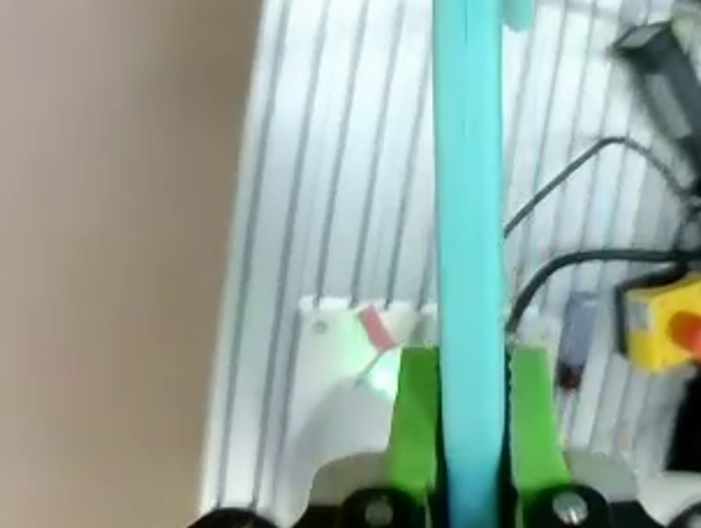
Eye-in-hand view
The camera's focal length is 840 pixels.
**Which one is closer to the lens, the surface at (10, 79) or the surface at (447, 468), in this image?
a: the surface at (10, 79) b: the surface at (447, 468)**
b

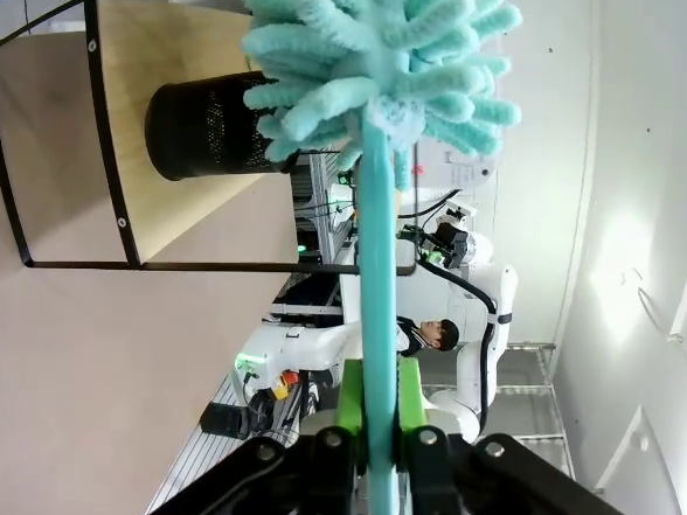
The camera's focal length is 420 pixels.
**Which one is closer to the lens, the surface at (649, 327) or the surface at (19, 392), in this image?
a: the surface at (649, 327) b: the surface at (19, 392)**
b

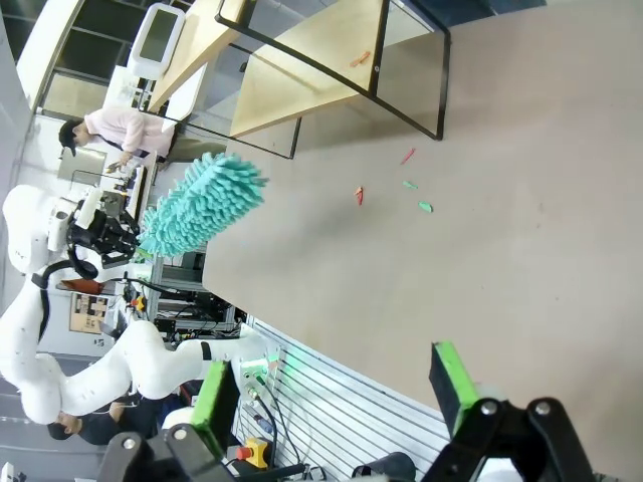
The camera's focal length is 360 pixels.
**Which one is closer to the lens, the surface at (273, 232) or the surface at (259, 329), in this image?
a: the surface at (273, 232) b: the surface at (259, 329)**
a

